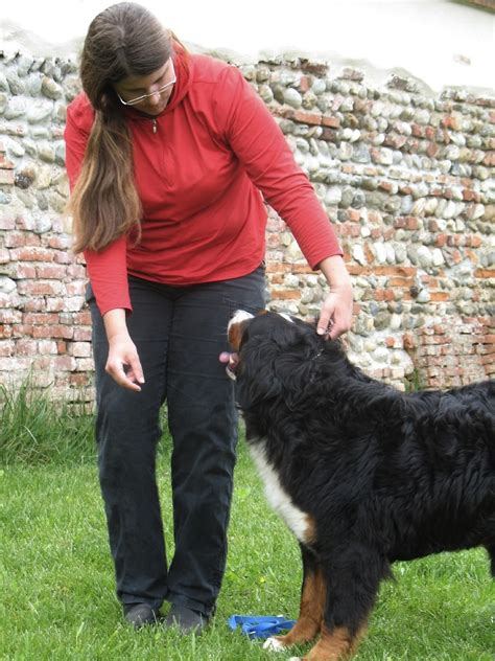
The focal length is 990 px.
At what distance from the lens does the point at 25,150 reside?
6.83m

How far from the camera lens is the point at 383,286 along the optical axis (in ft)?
29.8

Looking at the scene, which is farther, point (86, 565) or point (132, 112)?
point (86, 565)

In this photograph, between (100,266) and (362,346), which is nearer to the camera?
(100,266)

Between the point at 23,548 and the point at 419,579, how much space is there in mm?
1804

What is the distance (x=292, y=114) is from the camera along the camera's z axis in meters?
8.23

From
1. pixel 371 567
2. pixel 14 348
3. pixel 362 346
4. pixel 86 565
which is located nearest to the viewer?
pixel 371 567

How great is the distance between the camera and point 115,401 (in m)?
3.57

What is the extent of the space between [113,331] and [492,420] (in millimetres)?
1297

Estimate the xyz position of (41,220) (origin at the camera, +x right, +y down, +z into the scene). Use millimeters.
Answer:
(-1430, -764, 6879)

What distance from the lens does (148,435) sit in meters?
3.64

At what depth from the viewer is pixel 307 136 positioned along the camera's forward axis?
331 inches

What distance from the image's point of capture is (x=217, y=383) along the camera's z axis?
3621 millimetres

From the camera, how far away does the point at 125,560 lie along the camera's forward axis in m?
3.69

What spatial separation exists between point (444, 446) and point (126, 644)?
1.27 metres

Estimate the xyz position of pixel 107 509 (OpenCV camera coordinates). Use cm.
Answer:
(-53, 67, 372)

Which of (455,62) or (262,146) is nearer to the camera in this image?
(262,146)

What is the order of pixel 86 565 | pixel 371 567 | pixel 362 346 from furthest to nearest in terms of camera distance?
1. pixel 362 346
2. pixel 86 565
3. pixel 371 567

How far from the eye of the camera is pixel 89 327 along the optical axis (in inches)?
278

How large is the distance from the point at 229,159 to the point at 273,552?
6.48ft

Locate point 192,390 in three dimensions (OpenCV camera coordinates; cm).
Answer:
(-20, 22, 363)

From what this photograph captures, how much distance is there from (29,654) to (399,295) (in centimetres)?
654

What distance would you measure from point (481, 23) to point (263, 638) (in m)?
7.92
